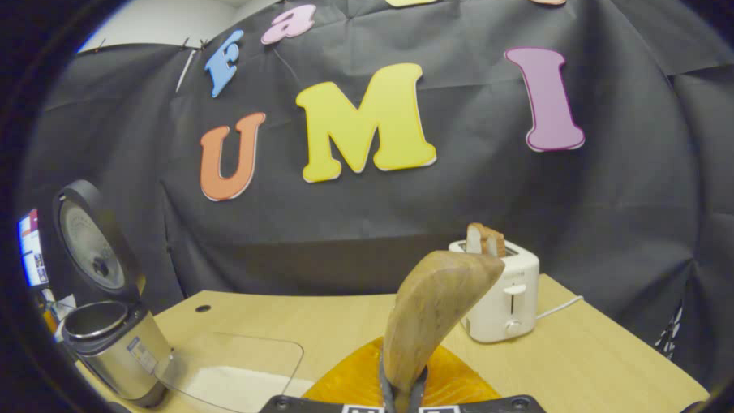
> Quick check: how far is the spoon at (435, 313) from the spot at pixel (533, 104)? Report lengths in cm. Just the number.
60.8
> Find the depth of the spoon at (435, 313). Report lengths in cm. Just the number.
8.4
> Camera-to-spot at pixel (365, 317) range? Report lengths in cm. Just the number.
54.8
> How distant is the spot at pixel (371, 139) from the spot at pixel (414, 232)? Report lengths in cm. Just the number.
27.4
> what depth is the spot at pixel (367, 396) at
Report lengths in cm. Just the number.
7.5
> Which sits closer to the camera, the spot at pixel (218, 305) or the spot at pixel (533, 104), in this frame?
spot at pixel (533, 104)
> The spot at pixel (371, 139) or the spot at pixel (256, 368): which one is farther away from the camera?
spot at pixel (371, 139)
